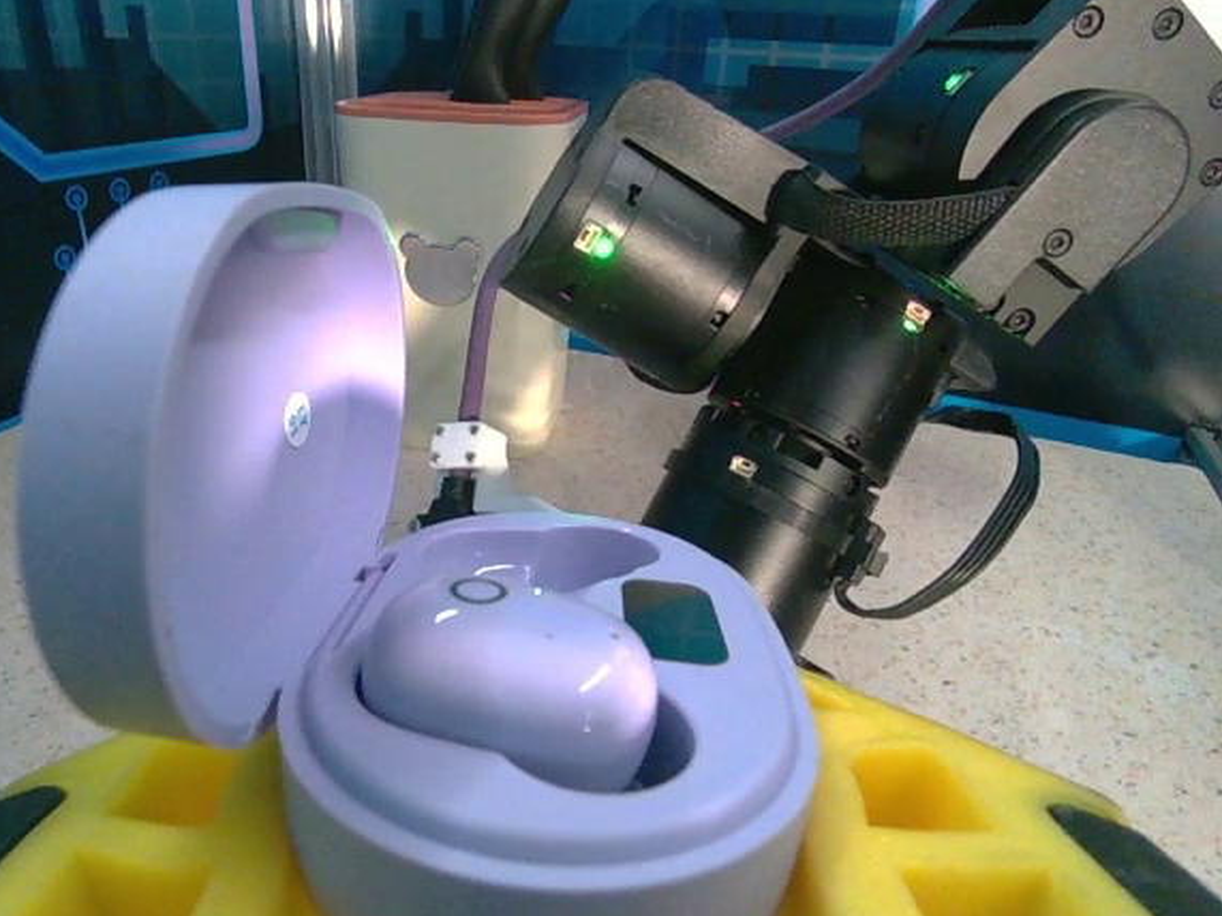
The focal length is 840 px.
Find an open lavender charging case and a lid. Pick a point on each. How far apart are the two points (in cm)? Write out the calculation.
Open lavender charging case: at (561, 803), depth ≈ 4.8 cm
Lid: at (208, 450), depth ≈ 6.6 cm
Difference in the image plane ≈ 3.4 cm
Depth difference = 6.6 - 4.8 = 1.8 cm
Distance = √(difference in the image plane² + depth difference²) = √(3.4² + 1.8²) = 3.8 cm
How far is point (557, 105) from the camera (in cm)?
48.7
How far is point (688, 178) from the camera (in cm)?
20.6
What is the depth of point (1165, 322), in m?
0.570
